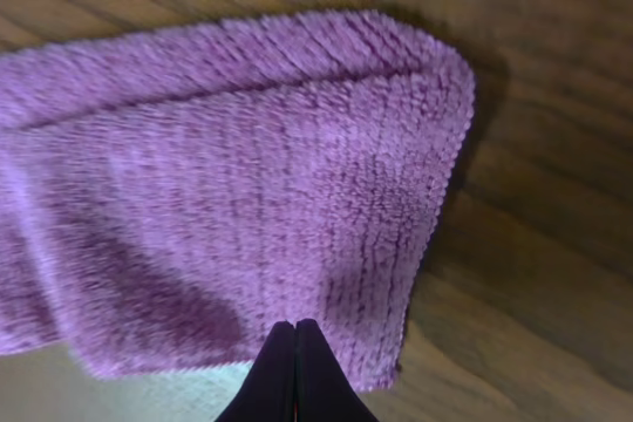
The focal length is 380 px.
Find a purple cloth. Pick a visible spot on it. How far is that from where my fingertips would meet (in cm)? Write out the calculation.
Where the fingertips would meet: pixel (288, 349), depth ≈ 9.5 cm
Purple cloth: pixel (182, 176), depth ≈ 11.5 cm
Forward = object depth - fingertip depth = 11.5 - 9.5 = 2.0 cm
Right of the fingertips ≈ -3.2 cm
Down from the fingertips ≈ -4.5 cm
Total distance = √(forward² + right² + down²) = √(2.0² + (-3.2)² + (-4.5)²) = 5.9 cm
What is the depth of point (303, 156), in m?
0.106
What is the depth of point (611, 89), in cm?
8.8
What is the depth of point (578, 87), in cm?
8.9
